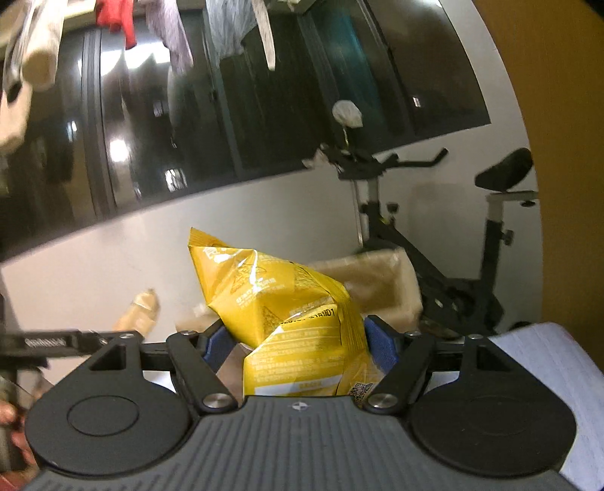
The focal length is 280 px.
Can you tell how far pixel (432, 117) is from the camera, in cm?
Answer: It's roughly 122.5 cm from the lens.
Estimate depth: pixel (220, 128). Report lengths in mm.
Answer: Roughly 1460 mm from the viewpoint.
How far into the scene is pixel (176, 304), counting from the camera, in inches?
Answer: Looks like 47.5 in.
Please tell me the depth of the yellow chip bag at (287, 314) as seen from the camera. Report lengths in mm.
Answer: I'd say 112 mm.
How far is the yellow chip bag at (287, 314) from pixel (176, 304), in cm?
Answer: Just about 124.7 cm.
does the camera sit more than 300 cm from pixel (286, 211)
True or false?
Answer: false
